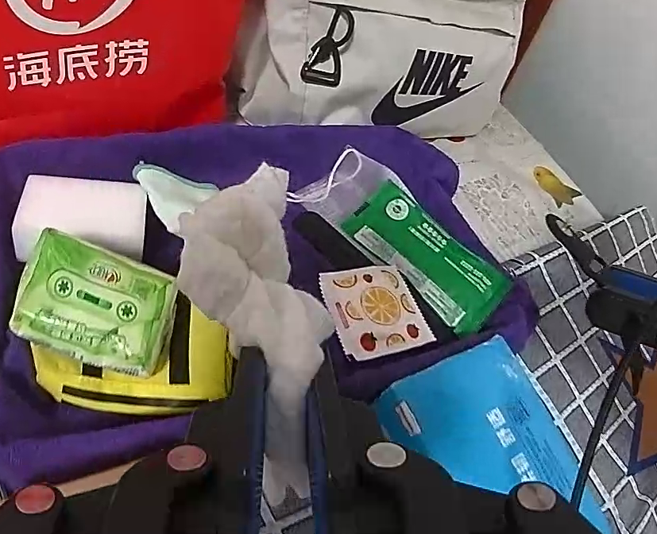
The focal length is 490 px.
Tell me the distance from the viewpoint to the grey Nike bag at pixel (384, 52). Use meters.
0.37 meters
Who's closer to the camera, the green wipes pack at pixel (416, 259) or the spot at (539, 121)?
The green wipes pack at pixel (416, 259)
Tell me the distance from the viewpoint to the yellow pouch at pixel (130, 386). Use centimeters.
23 centimeters
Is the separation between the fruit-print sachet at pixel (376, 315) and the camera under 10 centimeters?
No
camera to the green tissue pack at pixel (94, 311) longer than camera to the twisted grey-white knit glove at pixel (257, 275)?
Yes
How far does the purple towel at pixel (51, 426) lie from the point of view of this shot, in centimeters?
21 centimeters
